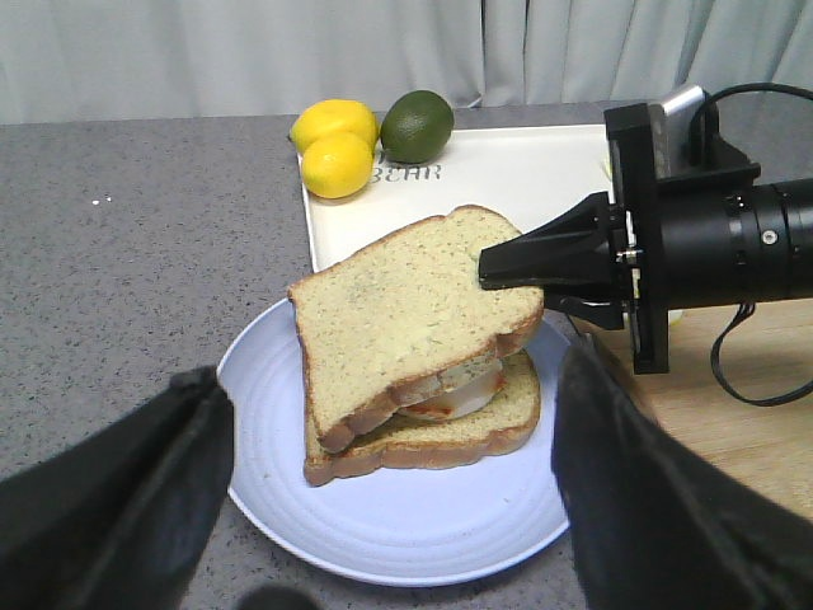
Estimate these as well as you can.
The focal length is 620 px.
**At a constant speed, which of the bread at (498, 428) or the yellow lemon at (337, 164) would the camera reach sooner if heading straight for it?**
The bread

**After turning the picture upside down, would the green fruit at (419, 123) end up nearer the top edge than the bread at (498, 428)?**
No

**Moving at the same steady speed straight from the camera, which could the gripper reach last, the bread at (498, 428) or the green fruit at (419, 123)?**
The green fruit

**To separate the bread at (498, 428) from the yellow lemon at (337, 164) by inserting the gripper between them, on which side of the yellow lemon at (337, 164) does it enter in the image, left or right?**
Right

